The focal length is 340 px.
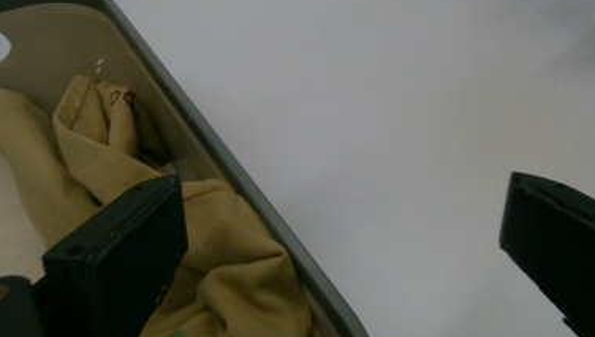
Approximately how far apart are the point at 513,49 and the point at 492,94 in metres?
0.079

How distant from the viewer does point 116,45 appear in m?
0.199

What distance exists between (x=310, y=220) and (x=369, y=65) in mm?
162

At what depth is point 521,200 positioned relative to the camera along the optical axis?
8.0cm

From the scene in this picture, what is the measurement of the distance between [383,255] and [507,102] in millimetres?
189

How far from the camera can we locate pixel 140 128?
0.199 metres

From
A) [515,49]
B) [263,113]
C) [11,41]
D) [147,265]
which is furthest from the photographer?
[515,49]

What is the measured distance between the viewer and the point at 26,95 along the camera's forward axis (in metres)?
0.220

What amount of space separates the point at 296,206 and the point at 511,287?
5.45 inches

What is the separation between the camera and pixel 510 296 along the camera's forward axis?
19.7cm

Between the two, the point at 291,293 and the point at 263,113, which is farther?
the point at 263,113

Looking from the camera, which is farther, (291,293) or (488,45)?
(488,45)

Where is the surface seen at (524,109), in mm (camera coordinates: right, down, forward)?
(195, -50, 287)

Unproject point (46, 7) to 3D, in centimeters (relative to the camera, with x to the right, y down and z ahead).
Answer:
(-14.0, -9.0, 19.4)

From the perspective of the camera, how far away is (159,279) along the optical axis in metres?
0.077

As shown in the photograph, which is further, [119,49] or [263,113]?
[263,113]

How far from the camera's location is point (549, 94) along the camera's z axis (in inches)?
11.82

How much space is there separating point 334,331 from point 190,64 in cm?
25.4

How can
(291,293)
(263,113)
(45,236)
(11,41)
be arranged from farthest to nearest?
(263,113)
(11,41)
(45,236)
(291,293)

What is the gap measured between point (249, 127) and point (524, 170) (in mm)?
208

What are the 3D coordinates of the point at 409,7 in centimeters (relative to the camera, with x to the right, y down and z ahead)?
(12.0, -17.4, 36.4)

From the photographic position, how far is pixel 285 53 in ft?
1.010

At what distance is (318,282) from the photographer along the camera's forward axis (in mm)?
106
